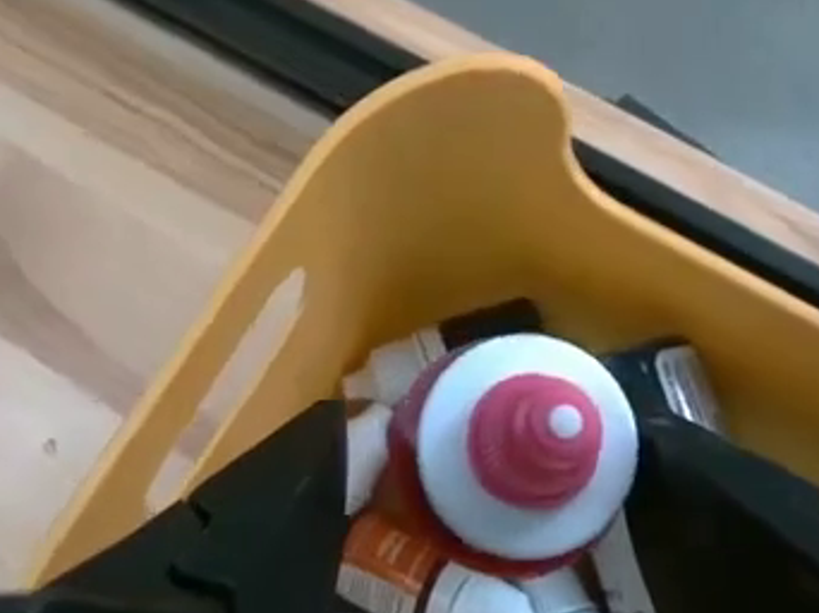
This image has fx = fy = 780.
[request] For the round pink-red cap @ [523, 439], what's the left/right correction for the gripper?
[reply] right: 2 mm
